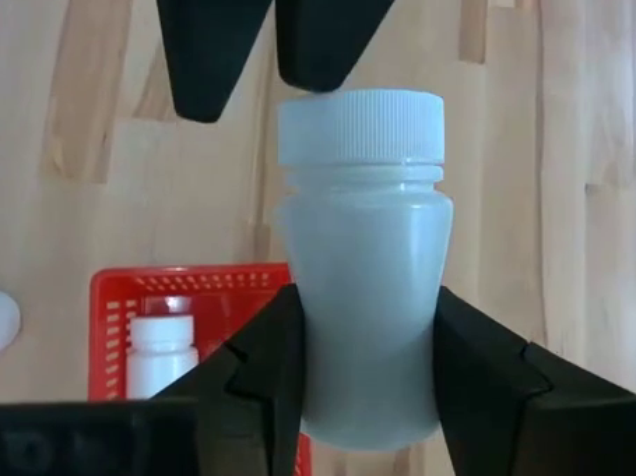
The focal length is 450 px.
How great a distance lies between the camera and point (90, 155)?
0.304 m

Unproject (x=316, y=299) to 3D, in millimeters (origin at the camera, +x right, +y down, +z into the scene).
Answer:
(0, 12, 92)

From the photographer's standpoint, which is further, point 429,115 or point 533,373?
point 429,115

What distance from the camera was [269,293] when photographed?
0.311 metres

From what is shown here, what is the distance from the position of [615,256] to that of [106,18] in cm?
41.7

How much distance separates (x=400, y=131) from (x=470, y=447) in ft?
0.191

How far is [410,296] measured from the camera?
0.291 feet

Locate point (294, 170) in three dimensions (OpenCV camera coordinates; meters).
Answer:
(-0.005, -0.014, 0.092)

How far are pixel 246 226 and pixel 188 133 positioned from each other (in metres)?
0.076

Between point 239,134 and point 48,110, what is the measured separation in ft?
0.413

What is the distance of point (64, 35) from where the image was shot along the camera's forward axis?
31.0cm

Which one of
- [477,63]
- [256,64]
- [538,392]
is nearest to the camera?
[538,392]

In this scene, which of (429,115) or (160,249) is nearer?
(429,115)

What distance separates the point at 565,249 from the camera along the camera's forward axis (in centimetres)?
34.5

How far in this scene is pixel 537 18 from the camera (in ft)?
1.190

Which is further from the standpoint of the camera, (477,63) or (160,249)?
(477,63)

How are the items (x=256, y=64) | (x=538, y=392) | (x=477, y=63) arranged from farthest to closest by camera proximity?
(x=477, y=63) > (x=256, y=64) > (x=538, y=392)

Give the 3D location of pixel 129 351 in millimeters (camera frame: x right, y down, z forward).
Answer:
(-110, 66, 269)

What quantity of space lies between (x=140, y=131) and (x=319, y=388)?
0.269m

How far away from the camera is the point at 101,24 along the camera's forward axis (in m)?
0.314

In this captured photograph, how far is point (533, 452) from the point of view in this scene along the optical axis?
0.060 meters

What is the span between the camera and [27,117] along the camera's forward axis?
0.988 ft

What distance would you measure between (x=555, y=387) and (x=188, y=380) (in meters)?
0.051
